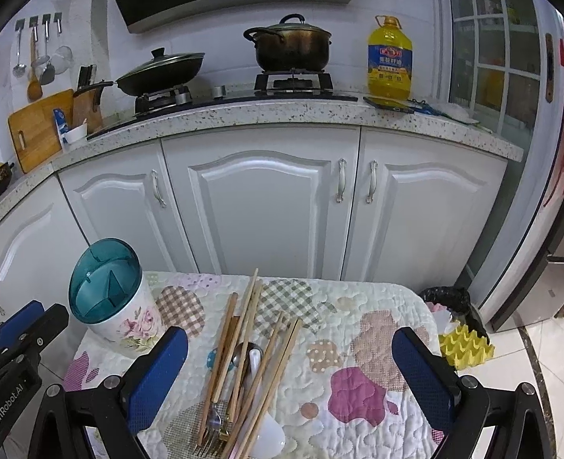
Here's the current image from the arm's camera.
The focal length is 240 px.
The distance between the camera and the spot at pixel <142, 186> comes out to 56.0 cm.
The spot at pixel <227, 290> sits 38.3 cm from the camera.
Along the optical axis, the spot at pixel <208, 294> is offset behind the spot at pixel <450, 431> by 34.1 cm.
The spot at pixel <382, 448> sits 17.1 cm from the camera.
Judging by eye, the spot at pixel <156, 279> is 41.0 cm from the camera.
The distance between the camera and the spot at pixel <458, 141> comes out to 40.9 cm.
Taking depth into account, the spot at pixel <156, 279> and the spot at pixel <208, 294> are 12.1 cm apart.
